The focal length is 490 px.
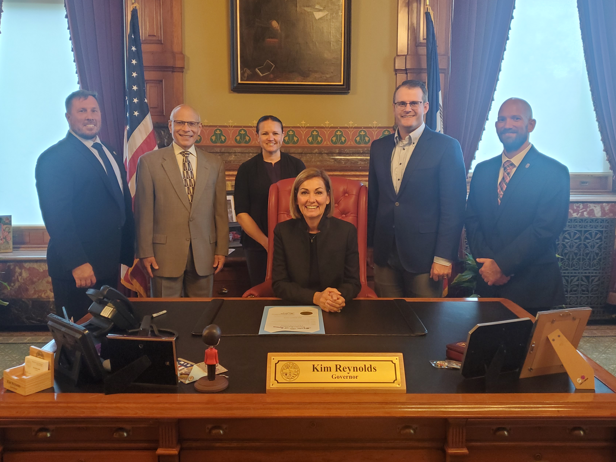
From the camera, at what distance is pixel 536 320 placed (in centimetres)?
143

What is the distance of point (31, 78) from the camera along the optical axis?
4.62 m

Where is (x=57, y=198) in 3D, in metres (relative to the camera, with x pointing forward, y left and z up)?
(2.71, 1.35, 0.18)

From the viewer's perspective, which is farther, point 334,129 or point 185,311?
point 334,129

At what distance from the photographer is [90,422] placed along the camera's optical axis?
4.46 feet

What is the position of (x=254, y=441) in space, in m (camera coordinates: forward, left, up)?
(1.39, 0.15, -0.58)

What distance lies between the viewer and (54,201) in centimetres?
270

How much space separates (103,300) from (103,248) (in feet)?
3.95

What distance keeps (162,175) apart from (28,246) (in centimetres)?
254

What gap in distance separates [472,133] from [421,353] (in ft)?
11.0

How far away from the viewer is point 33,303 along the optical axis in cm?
445

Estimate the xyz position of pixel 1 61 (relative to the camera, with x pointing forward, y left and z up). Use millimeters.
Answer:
(4596, 2832, 1567)

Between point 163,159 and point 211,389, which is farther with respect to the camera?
point 163,159

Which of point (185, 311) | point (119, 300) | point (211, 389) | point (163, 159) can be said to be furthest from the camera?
point (163, 159)

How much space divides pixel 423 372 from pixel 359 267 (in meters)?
1.10

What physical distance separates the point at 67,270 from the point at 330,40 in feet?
9.70

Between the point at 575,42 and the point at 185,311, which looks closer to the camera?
the point at 185,311

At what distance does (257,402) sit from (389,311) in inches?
36.6

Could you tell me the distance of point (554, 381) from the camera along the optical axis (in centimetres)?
148

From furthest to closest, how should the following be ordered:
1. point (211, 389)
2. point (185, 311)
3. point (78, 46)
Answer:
point (78, 46) > point (185, 311) > point (211, 389)

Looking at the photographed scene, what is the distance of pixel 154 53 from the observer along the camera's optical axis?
4.33m

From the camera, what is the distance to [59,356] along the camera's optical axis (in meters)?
1.55

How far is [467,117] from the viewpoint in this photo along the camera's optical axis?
176 inches
